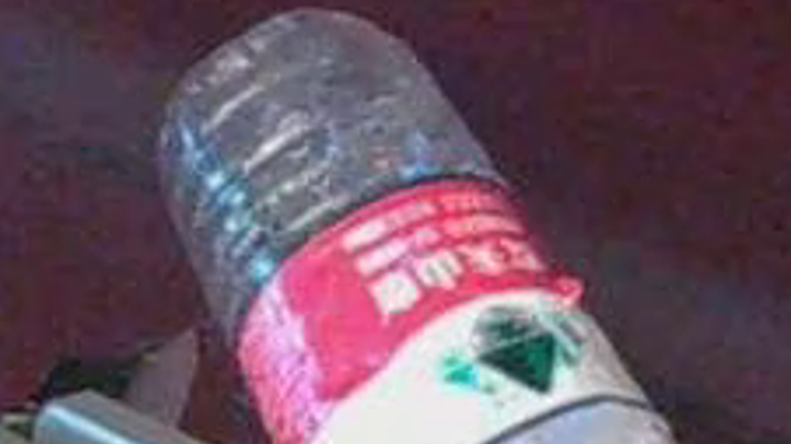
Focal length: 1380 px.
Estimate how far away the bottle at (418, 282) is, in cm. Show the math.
Actual size ~ 6.0 cm
Edges: (253, 389), (521, 217)
Size in pixels = sqrt((521 - 253)**2 + (389 - 217)**2) = 318 px
Distance = focal length * actual size / size in pixels = 1380 * 6.0 / 318 = 26.0 cm
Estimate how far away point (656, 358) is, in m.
0.311
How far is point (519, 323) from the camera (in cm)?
23.7
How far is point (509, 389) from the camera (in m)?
0.226
